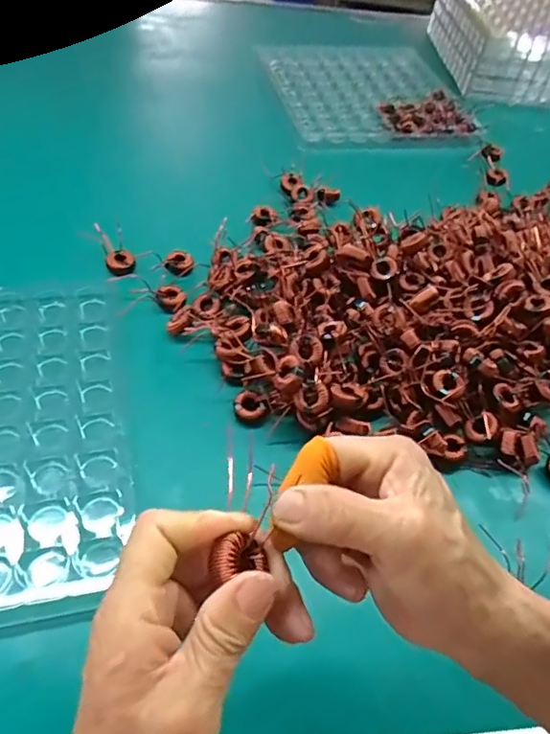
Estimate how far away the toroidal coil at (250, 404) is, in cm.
45.7
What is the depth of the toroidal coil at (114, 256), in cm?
55.2
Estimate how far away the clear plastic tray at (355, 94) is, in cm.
86.0
